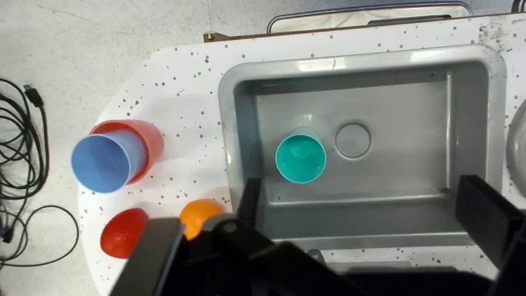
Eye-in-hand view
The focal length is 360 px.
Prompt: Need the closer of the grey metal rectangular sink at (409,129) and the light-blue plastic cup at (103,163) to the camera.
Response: the light-blue plastic cup

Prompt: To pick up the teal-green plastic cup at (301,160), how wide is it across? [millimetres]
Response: 49 millimetres

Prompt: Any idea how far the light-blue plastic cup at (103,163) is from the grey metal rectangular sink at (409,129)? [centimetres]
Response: 29.6 centimetres

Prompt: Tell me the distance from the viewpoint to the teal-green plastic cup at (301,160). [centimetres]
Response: 34.7 centimetres

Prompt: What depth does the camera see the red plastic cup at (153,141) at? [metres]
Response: 0.322 metres

